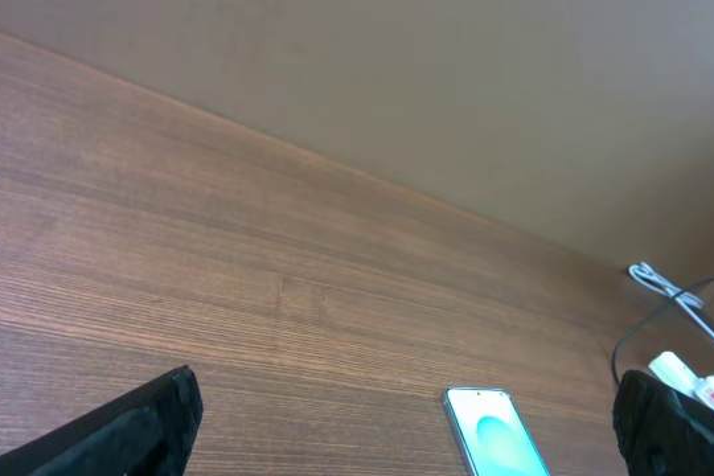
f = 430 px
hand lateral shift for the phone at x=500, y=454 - Right by 6.5 cm.
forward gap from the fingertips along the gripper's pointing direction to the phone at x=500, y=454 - 14.7 cm.
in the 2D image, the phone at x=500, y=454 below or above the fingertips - Below.
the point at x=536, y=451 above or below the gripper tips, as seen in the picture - Below.
